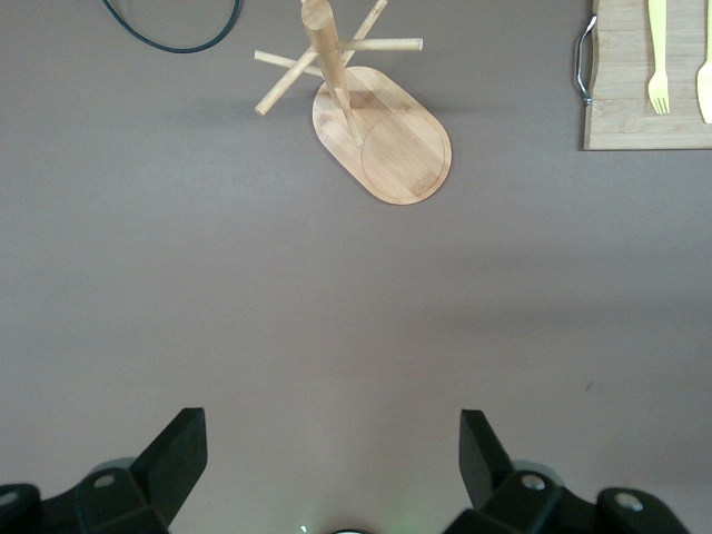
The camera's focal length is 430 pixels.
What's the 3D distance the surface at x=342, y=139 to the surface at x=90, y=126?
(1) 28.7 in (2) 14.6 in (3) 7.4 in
2
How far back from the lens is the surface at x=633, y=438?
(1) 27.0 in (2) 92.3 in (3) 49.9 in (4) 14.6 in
1
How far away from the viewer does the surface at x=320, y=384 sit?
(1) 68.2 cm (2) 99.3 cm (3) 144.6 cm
1
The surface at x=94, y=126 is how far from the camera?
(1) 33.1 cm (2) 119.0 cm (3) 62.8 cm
3
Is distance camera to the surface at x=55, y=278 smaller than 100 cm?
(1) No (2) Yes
2
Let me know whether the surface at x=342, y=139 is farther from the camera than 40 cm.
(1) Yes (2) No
1
